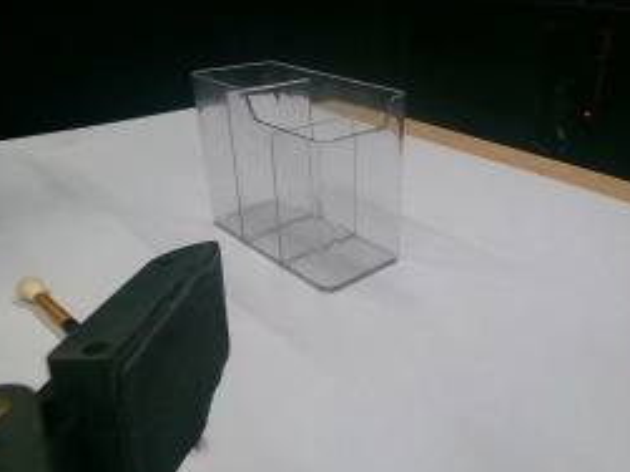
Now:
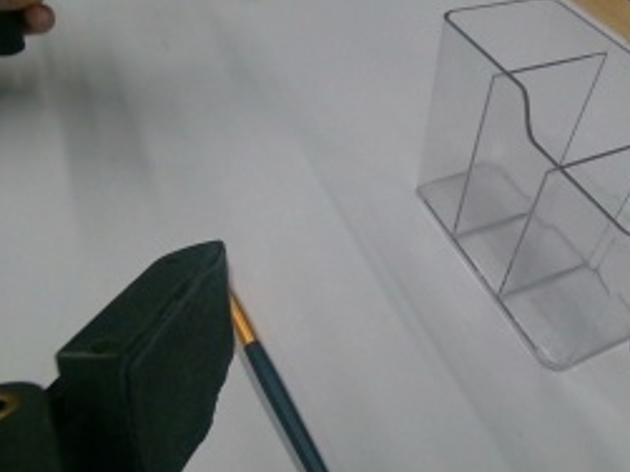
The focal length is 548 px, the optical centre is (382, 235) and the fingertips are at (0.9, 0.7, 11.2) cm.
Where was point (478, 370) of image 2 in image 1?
[270, 307]
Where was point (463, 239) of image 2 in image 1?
[253, 240]
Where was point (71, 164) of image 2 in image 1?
out of view
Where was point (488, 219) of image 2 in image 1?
[270, 225]
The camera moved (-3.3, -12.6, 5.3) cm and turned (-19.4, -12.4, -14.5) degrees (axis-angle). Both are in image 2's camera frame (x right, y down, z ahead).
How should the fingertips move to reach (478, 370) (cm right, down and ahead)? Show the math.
Match in image 1: (270, 307)
Lens distortion: small
With the camera's turn undone = (270, 307) rotated by (19.4, 12.4, 14.5) degrees = (398, 106)
Parallax in y = 106 - 370 = -264 px
Pixels from centre = 106 - 235 = -129 px
Depth = (focal length · move down - pixels from centre · move ahead) / parallax = (548 · (-12.6) - (-129) · 5.3) / (-264) = (-6904.8 - (-683.7)) / (-264) = -6221.1 / (-264) = 23.6 cm
Right of the camera = (x - centre x) · depth / focal length = (478 - 382) · 23.6 / 548 = 4.1 cm
Down from the camera = (y - centre y) · depth / focal length = (370 - 235) · 23.6 / 548 = 5.8 cm
From the fingertips = (right, down, depth) - fingertips = (4.1, 5.8, 23.6) - (0.9, 0.7, 11.2) = (3.2, 5.1, 12.4) cm
Is that point where the fingertips would close? no
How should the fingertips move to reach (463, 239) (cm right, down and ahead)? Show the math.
Match in image 1: (253, 240)
Lens distortion: small
With the camera's turn undone = (253, 240) rotated by (19.4, 12.4, 14.5) degrees = (397, 32)
Parallax in y = 32 - 239 = -207 px
Pixels from centre = 32 - 235 = -203 px
Depth = (focal length · move down - pixels from centre · move ahead) / parallax = (548 · (-12.6) - (-203) · 5.3) / (-207) = (-6904.8 - (-1075.9)) / (-207) = -5828.9 / (-207) = 28.2 cm
Right of the camera = (x - centre x) · depth / focal length = (463 - 382) · 28.2 / 548 = 4.2 cm
Down from the camera = (y - centre y) · depth / focal length = (239 - 235) · 28.2 / 548 = 0.2 cm
From the fingertips = (right, down, depth) - fingertips = (4.2, 0.2, 28.2) - (0.9, 0.7, 11.2) = (3.3, -0.5, 17.0) cm
Is that point where the fingertips would close? no
